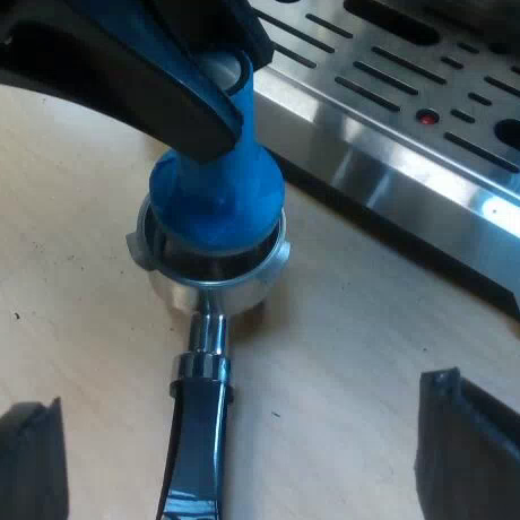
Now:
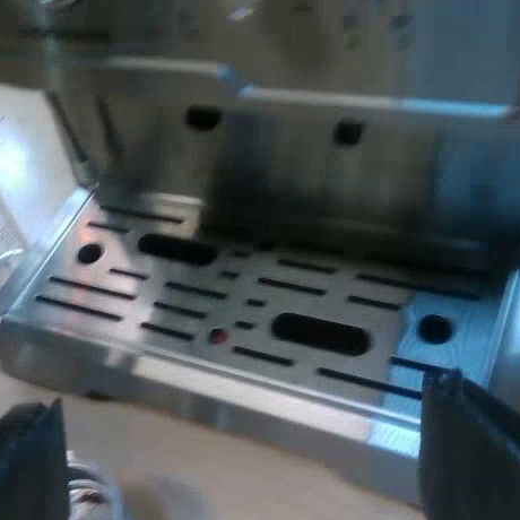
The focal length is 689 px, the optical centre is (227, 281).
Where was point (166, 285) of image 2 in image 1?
[373, 50]
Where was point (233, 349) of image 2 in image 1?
[444, 135]
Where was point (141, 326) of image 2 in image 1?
[337, 80]
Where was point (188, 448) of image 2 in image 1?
[329, 238]
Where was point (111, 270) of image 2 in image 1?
[308, 16]
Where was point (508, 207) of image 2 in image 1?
out of view
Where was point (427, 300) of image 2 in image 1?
out of view
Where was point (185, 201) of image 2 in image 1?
out of view
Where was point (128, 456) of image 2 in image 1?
hidden
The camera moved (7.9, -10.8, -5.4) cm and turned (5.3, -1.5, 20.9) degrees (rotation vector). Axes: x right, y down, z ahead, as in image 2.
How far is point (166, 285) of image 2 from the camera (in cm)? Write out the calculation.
Match in image 1: (373, 50)
Lens distortion: small
Corrected for the turn = (373, 50) rotated by (-5.3, 1.5, -20.9) degrees = (308, 78)
Disparity in y = 78 - 285 = -207 px
Pixels from centre = 78 - 281 = -203 px
Depth = (focal length * move down - pixels from centre * move ahead) / disparity = (689 * (-10.8) - (-203) * (-5.4)) / (-207) = (-7441.2 - 1096.2) / (-207) = -8537.4 / (-207) = 41.2 cm
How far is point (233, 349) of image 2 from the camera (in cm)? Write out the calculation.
Match in image 1: (444, 135)
Lens distortion: small
Corrected for the turn = (444, 135) rotated by (-5.3, 1.5, -20.9) degrees = (405, 129)
Disparity in y = 129 - 349 = -220 px
Pixels from centre = 129 - 281 = -152 px
Depth = (focal length * move down - pixels from centre * move ahead) / disparity = (689 * (-10.8) - (-152) * (-5.4)) / (-220) = (-7441.2 - 820.8) / (-220) = -8262 / (-220) = 37.6 cm
